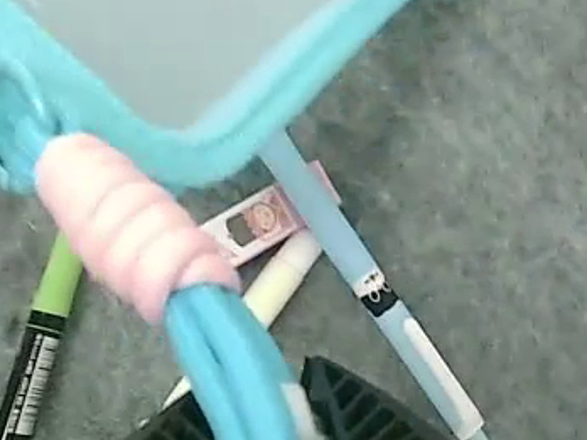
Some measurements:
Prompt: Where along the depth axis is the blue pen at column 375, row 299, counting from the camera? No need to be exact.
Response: The depth is 10 in.

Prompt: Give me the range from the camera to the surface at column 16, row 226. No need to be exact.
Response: The surface at column 16, row 226 sits about 9 in away.

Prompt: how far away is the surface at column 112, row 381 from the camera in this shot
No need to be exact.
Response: Roughly 9 in from the viewpoint.

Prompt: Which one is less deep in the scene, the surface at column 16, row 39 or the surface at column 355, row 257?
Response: The nearer one is the surface at column 16, row 39.

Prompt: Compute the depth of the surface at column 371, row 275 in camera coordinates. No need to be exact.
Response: About 10 in from the camera.

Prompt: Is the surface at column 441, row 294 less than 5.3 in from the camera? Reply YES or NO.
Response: NO

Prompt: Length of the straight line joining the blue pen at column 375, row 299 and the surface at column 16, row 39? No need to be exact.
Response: I'd say 6 in.

